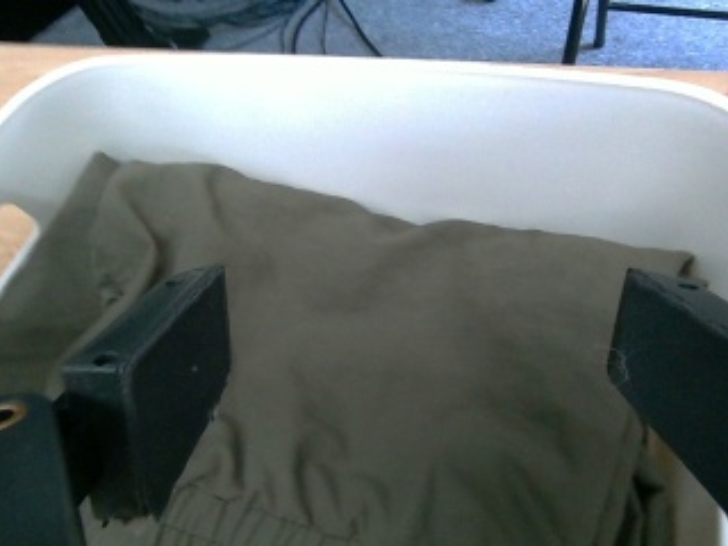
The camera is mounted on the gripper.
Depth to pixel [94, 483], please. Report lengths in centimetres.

6.4

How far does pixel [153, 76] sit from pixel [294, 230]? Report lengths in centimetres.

8.7

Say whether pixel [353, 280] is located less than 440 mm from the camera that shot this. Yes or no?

Yes.

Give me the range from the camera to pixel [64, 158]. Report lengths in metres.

0.222

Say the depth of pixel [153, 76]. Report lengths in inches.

8.1

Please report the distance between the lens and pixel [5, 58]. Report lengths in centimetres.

43.0

